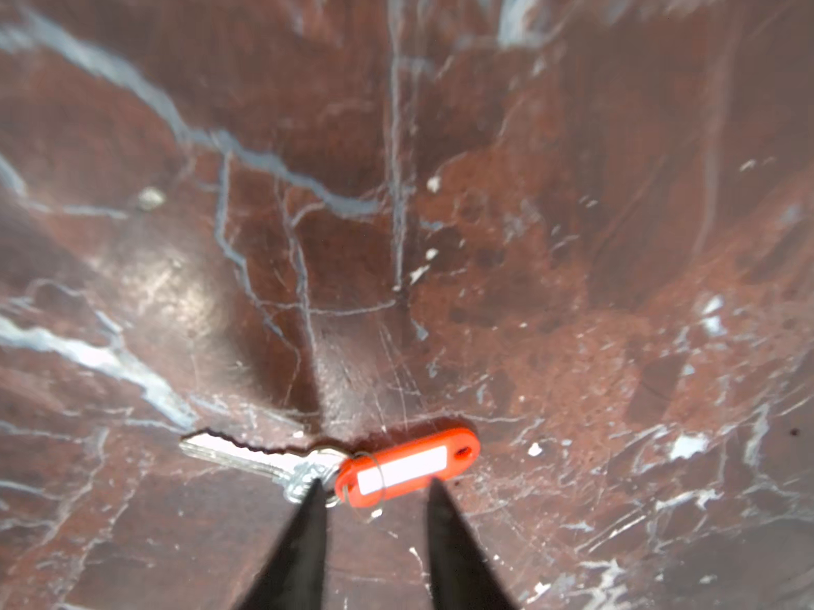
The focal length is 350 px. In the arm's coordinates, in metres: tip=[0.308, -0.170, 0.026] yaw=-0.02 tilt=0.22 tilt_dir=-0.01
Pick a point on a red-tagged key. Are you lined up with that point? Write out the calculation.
Red-tagged key: at (409, 466)
Spot straight below the gripper: (361, 448)
Offset right in the image ≈ 0.016 m
Offset up in the image ≈ -0.010 m
Image right, in the arm's axes = (cos(yaw), sin(yaw)) = (cos(-0.02), sin(-0.02)) = (1.000, -0.020)
Image up, in the arm's axes = (-sin(yaw), cos(yaw)) = (0.020, 1.000)
Move = offset right × image right + offset up × image up = 0.016 × (1.000, -0.020) + (-0.010) × (0.020, 1.000) = (0.016, -0.010) m
Target = tip + move = (0.308, -0.170) + (0.016, -0.010) = (0.324, -0.180) m
Distance to move = √(0.016² + (-0.010)²) = 0.019 m
Lined up (within 0.02 m)? 0.019 < 0.02, so yes
